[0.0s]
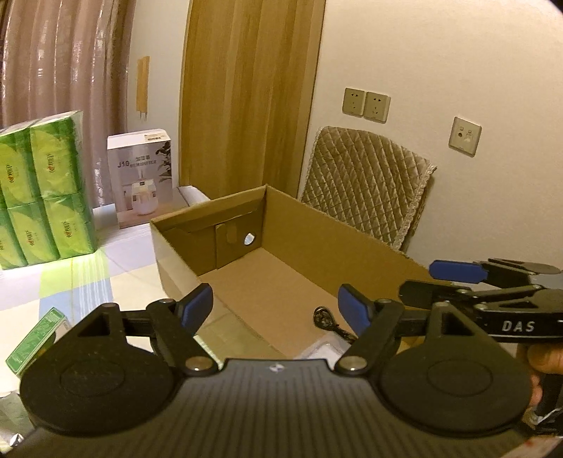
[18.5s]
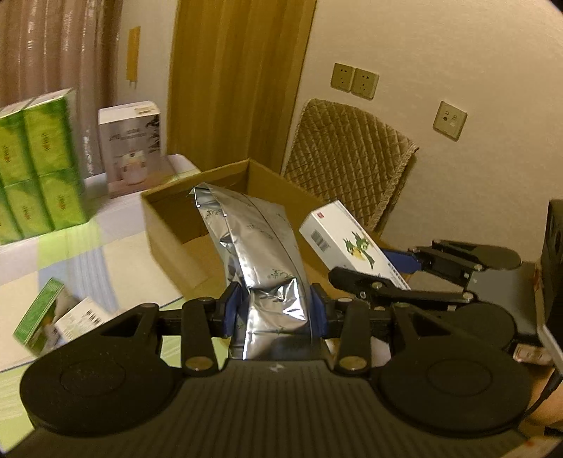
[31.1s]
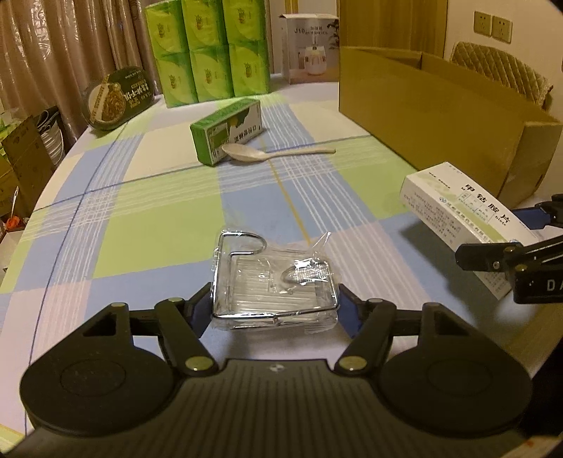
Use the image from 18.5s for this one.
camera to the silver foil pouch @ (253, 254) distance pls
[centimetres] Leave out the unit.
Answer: 11.9
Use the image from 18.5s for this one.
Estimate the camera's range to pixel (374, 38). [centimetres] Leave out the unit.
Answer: 61.8
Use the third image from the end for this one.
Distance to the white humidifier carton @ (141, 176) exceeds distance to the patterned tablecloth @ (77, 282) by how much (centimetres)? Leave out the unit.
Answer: 12.5
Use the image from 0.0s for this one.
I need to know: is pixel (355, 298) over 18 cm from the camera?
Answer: Nope.
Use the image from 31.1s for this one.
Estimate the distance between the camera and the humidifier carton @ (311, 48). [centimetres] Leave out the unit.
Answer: 52.6
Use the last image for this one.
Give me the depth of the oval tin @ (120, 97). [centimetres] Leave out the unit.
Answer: 47.2
